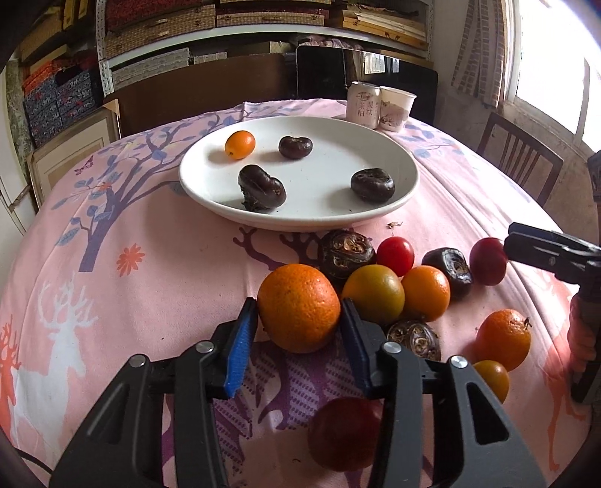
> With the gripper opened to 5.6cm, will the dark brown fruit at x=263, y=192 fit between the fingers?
yes
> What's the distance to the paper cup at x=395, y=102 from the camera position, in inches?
13.3in
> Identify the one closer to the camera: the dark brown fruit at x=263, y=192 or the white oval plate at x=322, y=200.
the dark brown fruit
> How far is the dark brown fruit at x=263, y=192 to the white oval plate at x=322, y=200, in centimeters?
6.1cm
